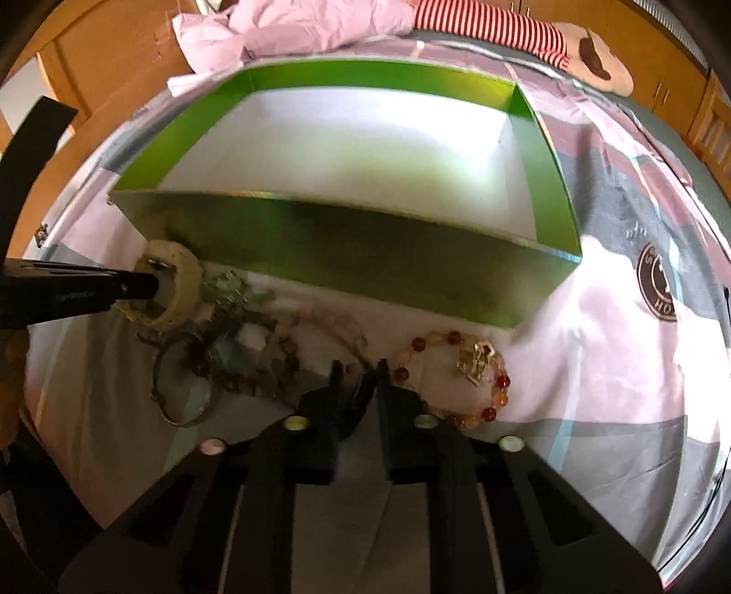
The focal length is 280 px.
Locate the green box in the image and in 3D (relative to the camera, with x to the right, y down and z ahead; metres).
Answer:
[365, 255], at (0.002, -0.018, 0.122)

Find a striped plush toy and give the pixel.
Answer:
(548, 36)

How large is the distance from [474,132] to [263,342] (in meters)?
0.260

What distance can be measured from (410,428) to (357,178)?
0.611 ft

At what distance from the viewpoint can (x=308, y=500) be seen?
0.112 metres

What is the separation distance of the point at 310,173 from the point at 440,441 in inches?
8.32

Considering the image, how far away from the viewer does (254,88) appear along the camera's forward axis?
23.1cm

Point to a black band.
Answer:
[359,402]

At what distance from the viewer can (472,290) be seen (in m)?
0.122

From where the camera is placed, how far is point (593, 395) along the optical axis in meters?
0.121

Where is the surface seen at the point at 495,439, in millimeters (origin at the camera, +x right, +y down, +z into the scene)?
(69, 73, 119)

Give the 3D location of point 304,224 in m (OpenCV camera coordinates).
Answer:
(-0.024, -0.030, 0.112)

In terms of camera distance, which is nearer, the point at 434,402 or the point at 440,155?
the point at 434,402

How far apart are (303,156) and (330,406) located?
21.8cm

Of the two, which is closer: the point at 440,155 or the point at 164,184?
the point at 164,184

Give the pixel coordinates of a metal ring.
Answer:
(182, 389)

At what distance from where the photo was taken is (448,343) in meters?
0.145

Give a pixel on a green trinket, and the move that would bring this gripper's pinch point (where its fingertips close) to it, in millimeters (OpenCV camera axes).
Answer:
[224, 287], offset (-85, -42, 29)

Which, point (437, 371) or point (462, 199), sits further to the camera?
point (462, 199)

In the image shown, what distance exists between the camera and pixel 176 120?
160mm

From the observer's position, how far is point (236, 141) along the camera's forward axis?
245 millimetres

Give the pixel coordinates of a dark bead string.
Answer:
(256, 365)

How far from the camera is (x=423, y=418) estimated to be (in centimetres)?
7.6
